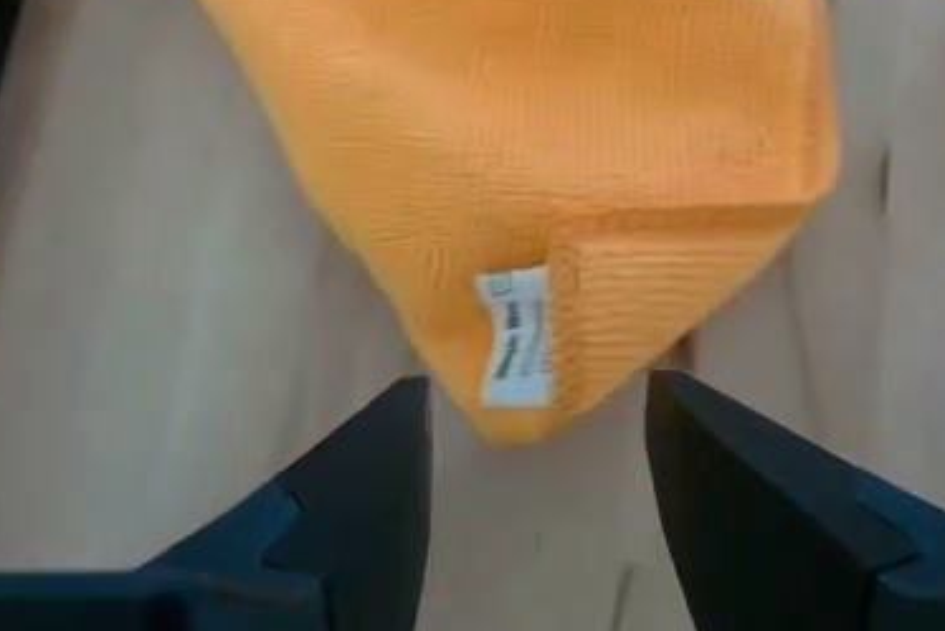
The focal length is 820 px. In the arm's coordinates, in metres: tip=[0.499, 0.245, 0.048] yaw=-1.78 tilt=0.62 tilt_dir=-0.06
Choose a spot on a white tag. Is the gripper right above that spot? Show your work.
White tag: pixel (510, 287)
Where the gripper would land: (539, 426)
Gap right in the picture ~ -0.004 m
Gap up in the picture ~ 0.023 m
Picture right, in the arm's axes = (cos(yaw), sin(yaw)) = (cos(-1.78), sin(-1.78)) = (-0.208, -0.978)
Picture up, in the arm's axes = (-sin(yaw), cos(yaw)) = (0.978, -0.208)
Move = gap right * picture right + gap up * picture up = -0.004 * (-0.208, -0.978) + 0.023 * (0.978, -0.208) = (0.023, -0.001) m
Target = tip + move = (0.499, 0.245) + (0.023, -0.001) = (0.522, 0.244) m
Distance to move = sqrt(0.023**2 + (-0.001)**2) = 0.023 m
Lined up (within 0.02 m)? 0.023 >= 0.02, so no
